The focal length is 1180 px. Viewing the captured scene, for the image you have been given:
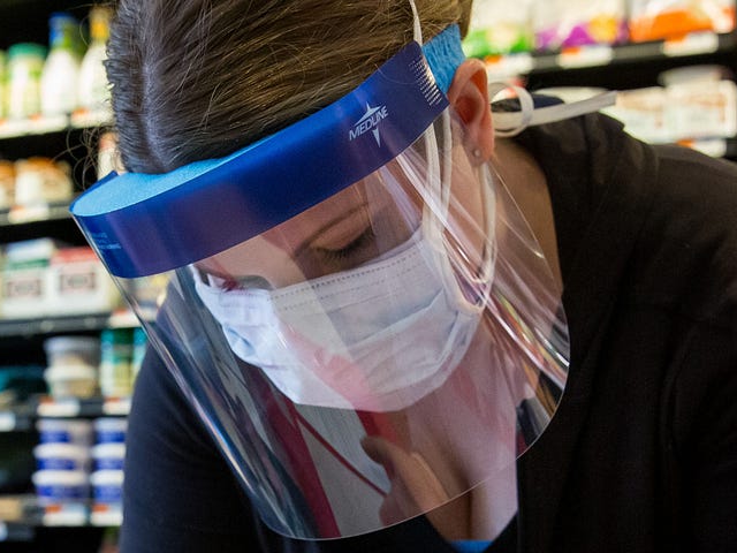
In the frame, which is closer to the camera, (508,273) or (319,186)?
(319,186)

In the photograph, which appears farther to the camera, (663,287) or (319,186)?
(663,287)

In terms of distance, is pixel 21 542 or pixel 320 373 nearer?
pixel 320 373

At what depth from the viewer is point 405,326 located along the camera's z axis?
85 cm

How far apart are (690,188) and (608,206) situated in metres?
0.07

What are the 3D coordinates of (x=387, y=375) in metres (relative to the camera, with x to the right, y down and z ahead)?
(0.01, 0.07, 0.86)

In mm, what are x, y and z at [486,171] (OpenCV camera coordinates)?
(88, -79, 906)

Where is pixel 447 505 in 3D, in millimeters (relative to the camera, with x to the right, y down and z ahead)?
(65, 192, 1005)

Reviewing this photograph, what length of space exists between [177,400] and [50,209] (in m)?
2.50

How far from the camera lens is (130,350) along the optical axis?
336cm

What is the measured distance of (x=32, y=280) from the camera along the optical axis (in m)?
3.44

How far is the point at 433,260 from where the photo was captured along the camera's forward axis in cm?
85

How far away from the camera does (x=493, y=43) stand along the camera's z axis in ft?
10.2

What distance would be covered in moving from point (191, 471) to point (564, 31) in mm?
2270

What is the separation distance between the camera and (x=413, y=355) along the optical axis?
0.86m

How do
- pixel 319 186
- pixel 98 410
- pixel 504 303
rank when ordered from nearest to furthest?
pixel 319 186, pixel 504 303, pixel 98 410

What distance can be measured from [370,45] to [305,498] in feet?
1.12

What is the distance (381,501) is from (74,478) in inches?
103

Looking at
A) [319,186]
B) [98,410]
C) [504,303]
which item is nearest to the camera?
[319,186]

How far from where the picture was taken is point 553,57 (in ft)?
10.0

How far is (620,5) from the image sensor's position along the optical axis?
3108mm

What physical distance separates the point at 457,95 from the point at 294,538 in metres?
0.41

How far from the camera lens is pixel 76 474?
3.34 meters
